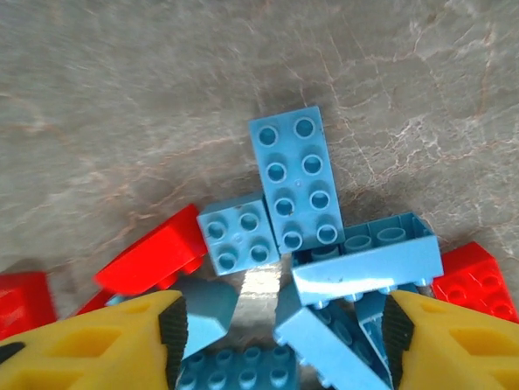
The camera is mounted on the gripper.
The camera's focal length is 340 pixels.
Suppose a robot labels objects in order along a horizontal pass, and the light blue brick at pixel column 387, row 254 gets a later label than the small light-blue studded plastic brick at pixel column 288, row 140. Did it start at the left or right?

Left.

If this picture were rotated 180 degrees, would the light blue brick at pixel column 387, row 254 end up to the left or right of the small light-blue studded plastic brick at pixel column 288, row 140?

Left.

